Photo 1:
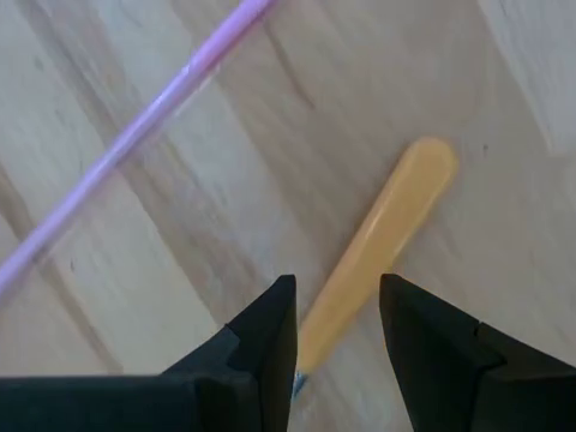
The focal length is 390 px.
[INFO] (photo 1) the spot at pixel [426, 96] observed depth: 141 mm
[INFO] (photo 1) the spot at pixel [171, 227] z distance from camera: 148 mm
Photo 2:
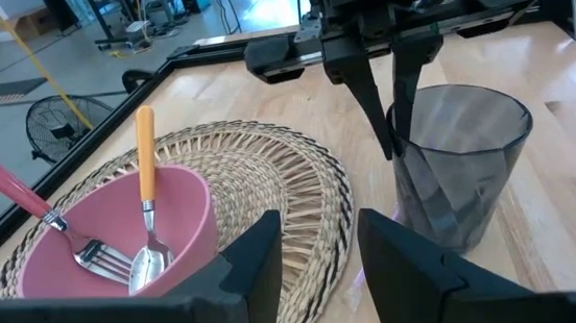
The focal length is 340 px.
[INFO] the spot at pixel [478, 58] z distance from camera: 512 mm
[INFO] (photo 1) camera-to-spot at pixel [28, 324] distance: 153 mm
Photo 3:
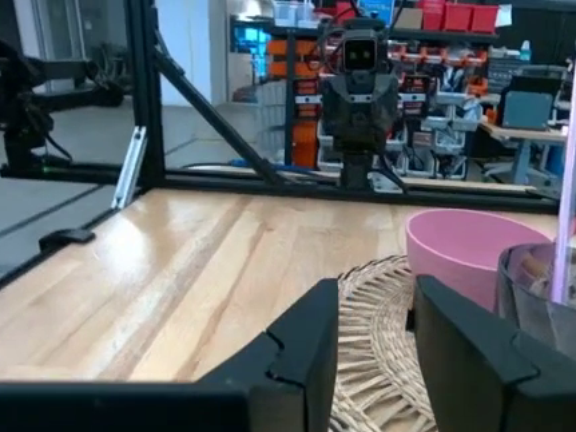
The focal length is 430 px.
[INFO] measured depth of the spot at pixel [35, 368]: 302 mm
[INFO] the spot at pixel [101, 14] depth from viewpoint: 3485 mm
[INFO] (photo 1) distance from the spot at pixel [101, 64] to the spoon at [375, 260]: 122 mm
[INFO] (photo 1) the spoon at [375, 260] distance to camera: 140 mm
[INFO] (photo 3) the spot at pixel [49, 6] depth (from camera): 3474 mm
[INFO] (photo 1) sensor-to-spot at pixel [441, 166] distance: 138 mm
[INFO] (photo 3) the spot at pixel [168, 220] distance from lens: 509 mm
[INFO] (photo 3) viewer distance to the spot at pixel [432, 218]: 408 mm
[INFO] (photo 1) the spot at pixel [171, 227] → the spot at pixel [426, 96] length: 106 mm
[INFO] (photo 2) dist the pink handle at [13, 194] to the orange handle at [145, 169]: 102 mm
